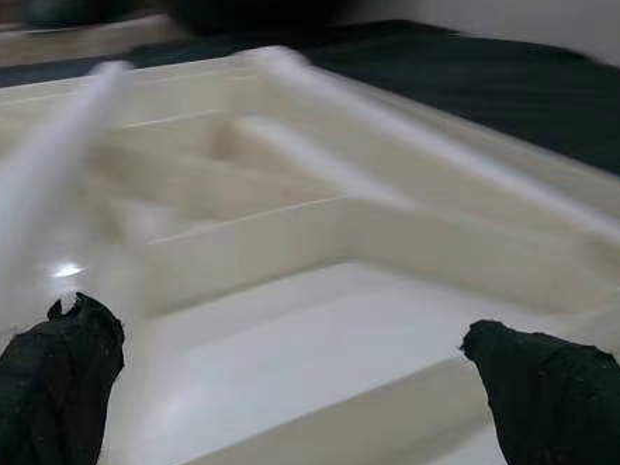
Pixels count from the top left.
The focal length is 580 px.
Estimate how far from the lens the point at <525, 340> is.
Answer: 0.091 m.
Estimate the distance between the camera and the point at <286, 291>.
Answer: 0.257 m.
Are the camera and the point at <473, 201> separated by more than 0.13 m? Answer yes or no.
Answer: Yes.
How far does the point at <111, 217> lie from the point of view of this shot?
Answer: 0.299 m.
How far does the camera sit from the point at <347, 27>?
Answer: 0.845 m.
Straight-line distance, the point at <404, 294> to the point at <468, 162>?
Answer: 0.101 m.
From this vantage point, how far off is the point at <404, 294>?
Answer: 0.255 m.
